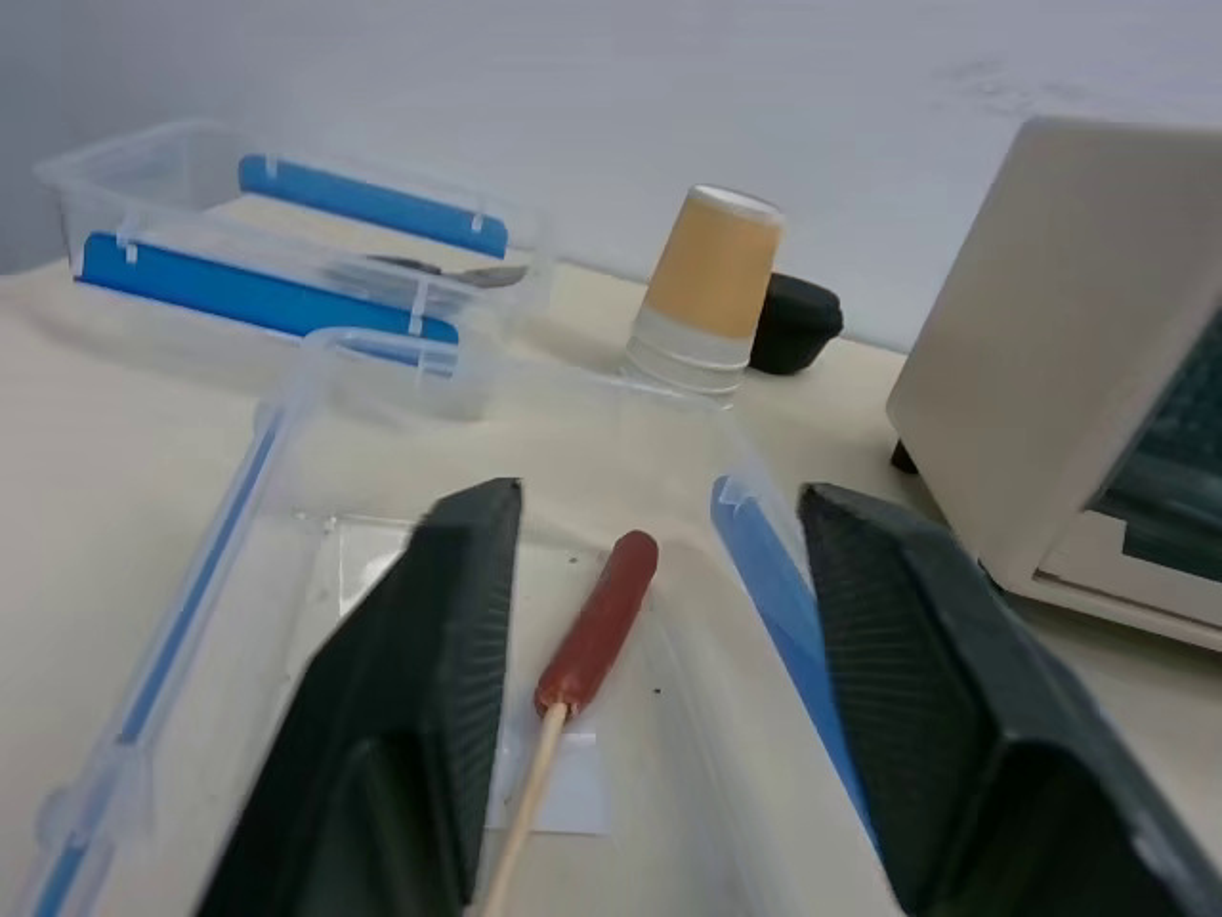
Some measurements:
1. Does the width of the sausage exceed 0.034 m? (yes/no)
No
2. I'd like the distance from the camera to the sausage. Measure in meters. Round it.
0.21
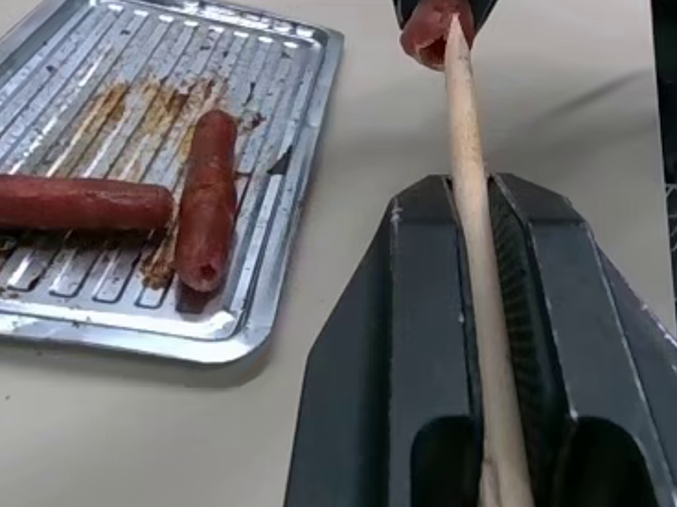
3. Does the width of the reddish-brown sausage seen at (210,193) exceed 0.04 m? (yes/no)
No
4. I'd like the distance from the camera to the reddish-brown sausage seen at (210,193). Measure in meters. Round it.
0.23
